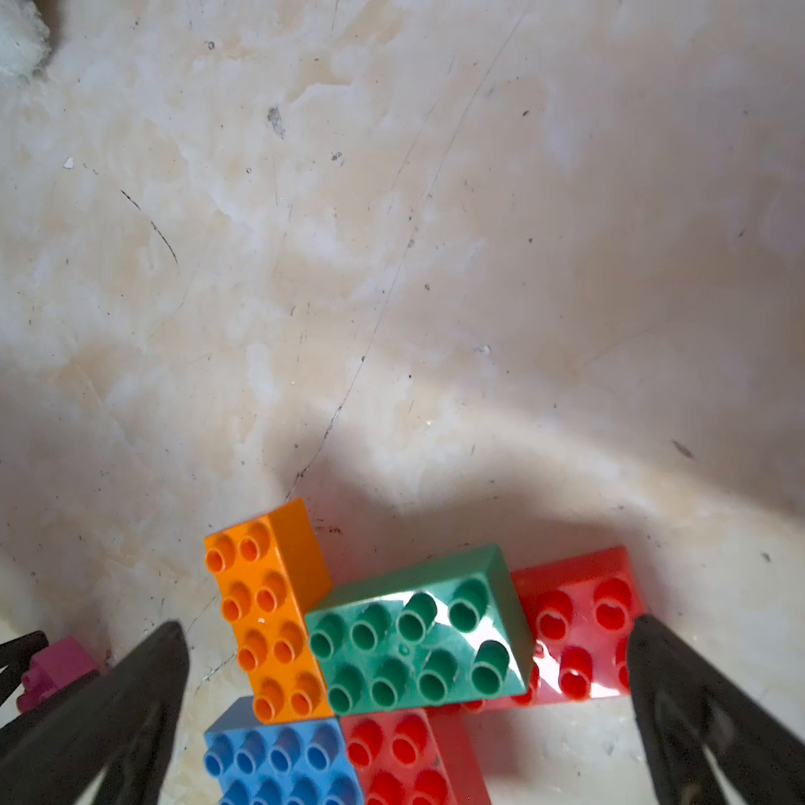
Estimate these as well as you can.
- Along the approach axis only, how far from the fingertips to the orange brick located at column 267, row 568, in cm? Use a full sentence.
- The gripper's remaining advance to be level with the orange brick located at column 267, row 568 is 4.7 cm.
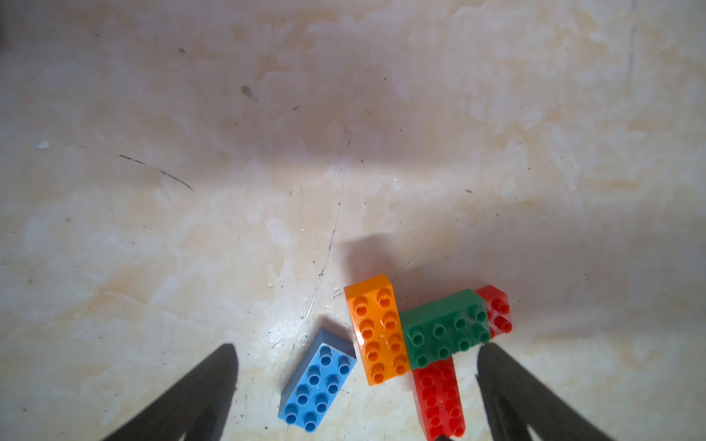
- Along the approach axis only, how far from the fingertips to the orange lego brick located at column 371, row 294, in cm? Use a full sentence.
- The gripper's remaining advance to be level with the orange lego brick located at column 371, row 294 is 6.2 cm.
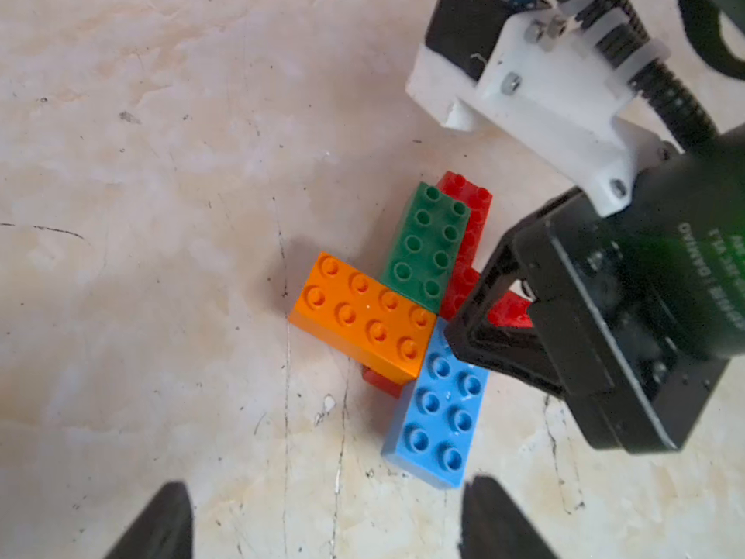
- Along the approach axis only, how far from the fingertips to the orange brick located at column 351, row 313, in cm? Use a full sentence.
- The gripper's remaining advance to be level with the orange brick located at column 351, row 313 is 13.1 cm.
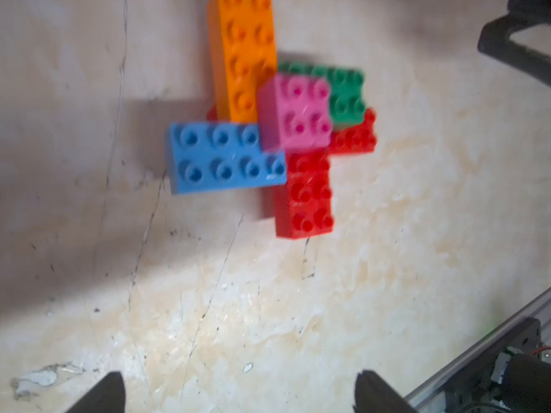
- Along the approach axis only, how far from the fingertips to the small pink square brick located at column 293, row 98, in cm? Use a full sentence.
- The gripper's remaining advance to be level with the small pink square brick located at column 293, row 98 is 8.4 cm.
